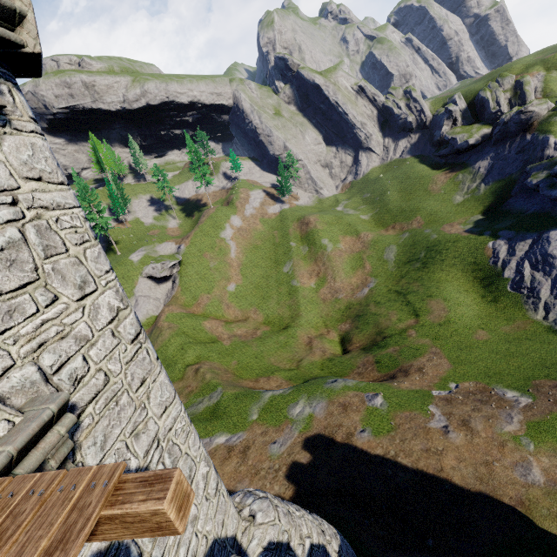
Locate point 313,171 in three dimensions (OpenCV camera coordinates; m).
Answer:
(9.37, -28.56, 74.00)

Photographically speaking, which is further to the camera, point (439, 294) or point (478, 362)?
point (439, 294)

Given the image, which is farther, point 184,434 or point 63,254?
point 184,434

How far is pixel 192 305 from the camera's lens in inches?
1930

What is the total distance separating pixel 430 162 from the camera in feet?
212

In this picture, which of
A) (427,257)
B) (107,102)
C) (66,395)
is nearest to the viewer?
(66,395)

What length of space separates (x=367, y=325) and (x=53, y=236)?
131 ft

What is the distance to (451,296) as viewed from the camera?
37250mm

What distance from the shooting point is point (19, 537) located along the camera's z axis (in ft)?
6.27

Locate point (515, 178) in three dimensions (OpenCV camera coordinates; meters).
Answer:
(39.07, -16.41, 45.88)

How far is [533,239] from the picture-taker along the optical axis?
3534 cm

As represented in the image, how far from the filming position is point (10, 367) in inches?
136

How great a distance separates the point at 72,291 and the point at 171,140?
8723 centimetres

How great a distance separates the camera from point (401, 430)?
20.7 metres

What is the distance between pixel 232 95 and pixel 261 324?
6784 centimetres

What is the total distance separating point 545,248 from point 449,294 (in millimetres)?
11533

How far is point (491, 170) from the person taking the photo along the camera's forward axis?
51281 millimetres

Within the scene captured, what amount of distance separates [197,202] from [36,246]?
238 ft

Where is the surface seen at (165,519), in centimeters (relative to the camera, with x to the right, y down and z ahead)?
(-79, 169, 196)

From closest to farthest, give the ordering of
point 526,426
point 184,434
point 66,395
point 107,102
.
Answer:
point 66,395 → point 184,434 → point 526,426 → point 107,102

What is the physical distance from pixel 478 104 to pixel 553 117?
19.8 m

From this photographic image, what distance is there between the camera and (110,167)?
6206cm

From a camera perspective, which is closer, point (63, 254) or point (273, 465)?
point (63, 254)
